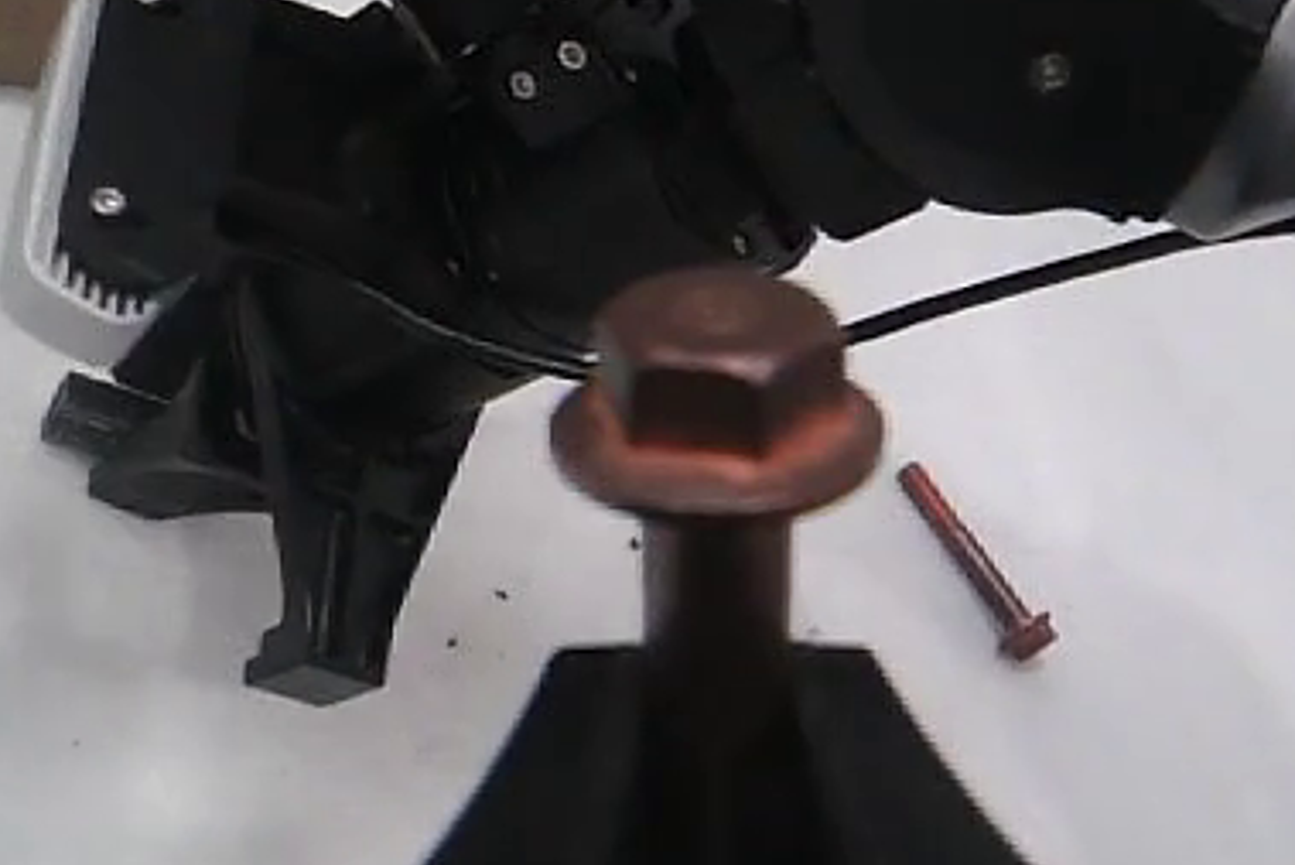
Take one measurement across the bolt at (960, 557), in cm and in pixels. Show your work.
Actual size ≈ 6.9 cm
Endpoints: (899, 483), (1039, 651)
Apparent size = √((1039 - 899)² + (651 - 483)²) = 219 px
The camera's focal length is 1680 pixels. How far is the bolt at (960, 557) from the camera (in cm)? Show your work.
Depth = focal length · actual size / apparent size = 1680 · 6.9 / 219 = 52.9 cm
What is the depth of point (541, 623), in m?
0.44
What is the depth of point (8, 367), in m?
0.40
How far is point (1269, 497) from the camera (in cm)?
67.8
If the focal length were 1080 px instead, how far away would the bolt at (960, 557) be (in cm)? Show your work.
Depth = focal length · actual size / apparent size = 1080 · 6.9 / 219 = 34.0 cm
